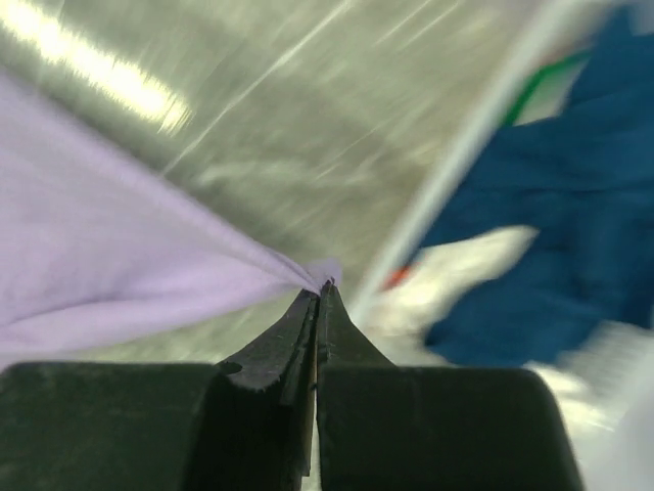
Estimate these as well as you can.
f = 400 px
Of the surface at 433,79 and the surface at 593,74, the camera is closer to the surface at 593,74.
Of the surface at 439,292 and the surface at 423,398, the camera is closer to the surface at 423,398.
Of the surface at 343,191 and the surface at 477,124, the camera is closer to the surface at 477,124.
